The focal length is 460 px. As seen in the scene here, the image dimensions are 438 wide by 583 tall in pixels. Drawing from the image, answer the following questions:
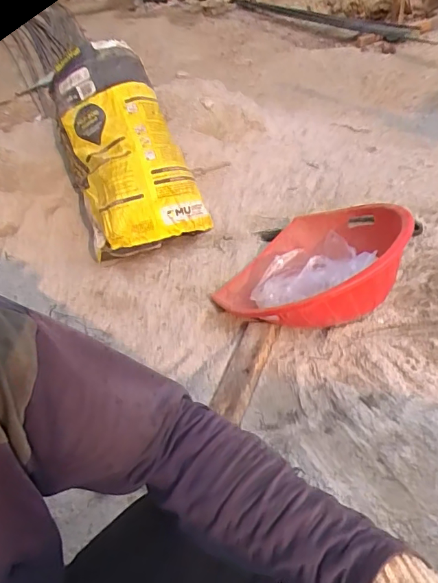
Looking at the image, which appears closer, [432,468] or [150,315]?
[432,468]

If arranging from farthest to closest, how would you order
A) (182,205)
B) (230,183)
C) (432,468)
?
(230,183)
(182,205)
(432,468)

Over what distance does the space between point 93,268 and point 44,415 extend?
1.154 m

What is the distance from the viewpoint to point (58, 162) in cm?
171.1

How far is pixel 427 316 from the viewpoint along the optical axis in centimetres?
101.7

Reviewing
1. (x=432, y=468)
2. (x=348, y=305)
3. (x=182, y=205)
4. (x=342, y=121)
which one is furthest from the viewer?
(x=342, y=121)

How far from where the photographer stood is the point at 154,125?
1.420 meters

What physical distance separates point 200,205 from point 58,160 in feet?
2.206

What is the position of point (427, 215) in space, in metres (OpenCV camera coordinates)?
(0.578, -0.213, 1.282)

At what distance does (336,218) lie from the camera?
1.273 metres

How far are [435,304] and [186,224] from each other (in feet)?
2.327

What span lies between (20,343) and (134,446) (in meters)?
0.127

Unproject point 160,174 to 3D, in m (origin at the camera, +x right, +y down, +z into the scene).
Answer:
(-0.173, -0.344, 1.357)

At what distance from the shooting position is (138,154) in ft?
4.458

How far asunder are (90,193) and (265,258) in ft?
1.943

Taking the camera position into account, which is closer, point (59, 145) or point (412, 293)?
point (412, 293)

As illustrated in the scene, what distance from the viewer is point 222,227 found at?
60.89 inches

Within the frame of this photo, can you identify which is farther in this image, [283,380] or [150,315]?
[150,315]

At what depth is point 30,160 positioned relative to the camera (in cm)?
164.1

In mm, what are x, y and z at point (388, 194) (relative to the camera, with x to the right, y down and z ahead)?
(527, -302, 1437)

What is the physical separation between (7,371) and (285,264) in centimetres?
97.4

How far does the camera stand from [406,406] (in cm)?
85.5

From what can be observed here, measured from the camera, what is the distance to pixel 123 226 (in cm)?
134.0
